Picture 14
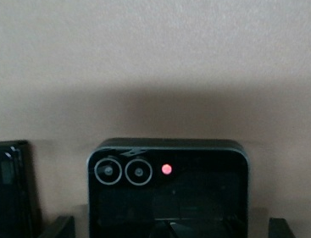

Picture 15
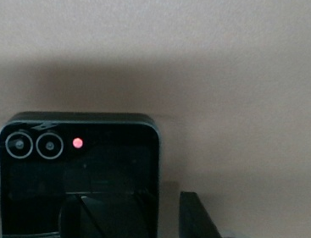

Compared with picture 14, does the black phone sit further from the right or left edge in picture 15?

Right.

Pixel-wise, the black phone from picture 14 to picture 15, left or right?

Left.

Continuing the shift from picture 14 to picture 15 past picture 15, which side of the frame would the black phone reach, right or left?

Left.

